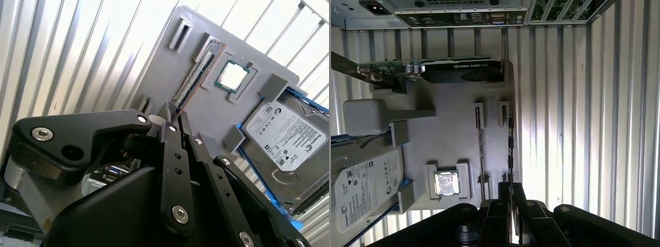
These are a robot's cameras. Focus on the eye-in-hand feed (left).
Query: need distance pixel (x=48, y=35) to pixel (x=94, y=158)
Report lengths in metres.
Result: about 0.236 meters
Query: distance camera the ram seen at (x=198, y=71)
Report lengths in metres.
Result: about 0.140 meters
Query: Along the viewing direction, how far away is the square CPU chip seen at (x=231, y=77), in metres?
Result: about 0.274 meters
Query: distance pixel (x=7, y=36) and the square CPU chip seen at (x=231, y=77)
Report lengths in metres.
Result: about 0.291 meters
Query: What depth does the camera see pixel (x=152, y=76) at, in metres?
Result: about 0.280 meters
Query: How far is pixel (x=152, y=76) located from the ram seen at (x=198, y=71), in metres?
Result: about 0.148 meters
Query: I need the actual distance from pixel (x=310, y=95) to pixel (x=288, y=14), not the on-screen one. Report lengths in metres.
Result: about 0.130 meters
